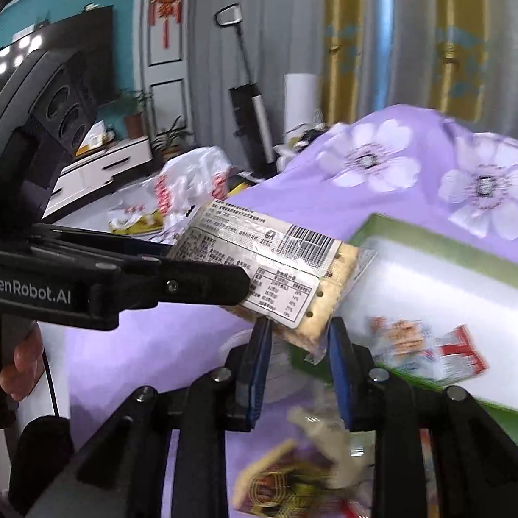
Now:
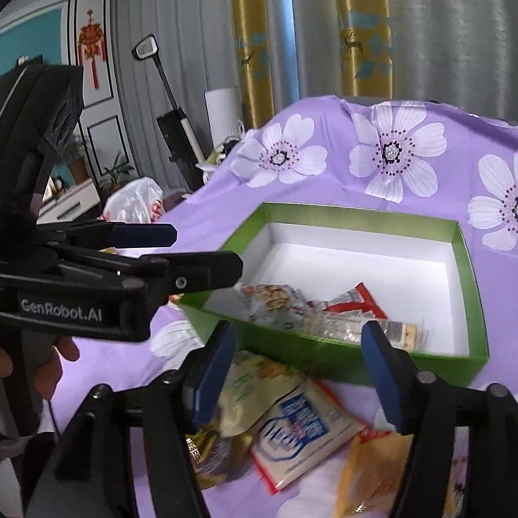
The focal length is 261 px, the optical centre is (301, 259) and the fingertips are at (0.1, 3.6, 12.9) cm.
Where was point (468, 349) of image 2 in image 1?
out of view
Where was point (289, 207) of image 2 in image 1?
[389, 223]
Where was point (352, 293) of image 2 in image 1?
[454, 336]
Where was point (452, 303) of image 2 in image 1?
out of view
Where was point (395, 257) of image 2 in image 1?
[481, 297]
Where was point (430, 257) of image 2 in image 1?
[517, 307]
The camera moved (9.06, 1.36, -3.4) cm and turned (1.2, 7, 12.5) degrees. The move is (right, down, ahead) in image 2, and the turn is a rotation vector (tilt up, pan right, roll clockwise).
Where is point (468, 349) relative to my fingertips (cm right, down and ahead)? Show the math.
Same point in image 1: out of view, so can't triangulate
Estimated depth ~ 18.6 cm
Right of the camera ~ 14.7 cm
Down from the camera ~ 7.9 cm
Offset = (right, down, depth) - fingertips = (14.7, 7.9, 18.6) - (0.1, 3.6, 12.9) = (14.6, 4.3, 5.7) cm
Would closing now pinch that exact spot? no
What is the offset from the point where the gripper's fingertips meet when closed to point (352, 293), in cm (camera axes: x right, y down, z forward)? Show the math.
Same point in image 1: (454, 336)
Lens distortion: too large to triangulate
Estimated depth ~ 28.5 cm
Right of the camera = (x - centre x) * depth / focal length = (352 - 301) * 28.5 / 261 = 5.6 cm
Down from the camera = (y - centre y) * depth / focal length = (293 - 259) * 28.5 / 261 = 3.7 cm
Offset = (right, down, depth) - fingertips = (5.6, 3.7, 28.5) - (0.1, 3.6, 12.9) = (5.5, 0.1, 15.6) cm
Would closing now pinch that exact spot? no
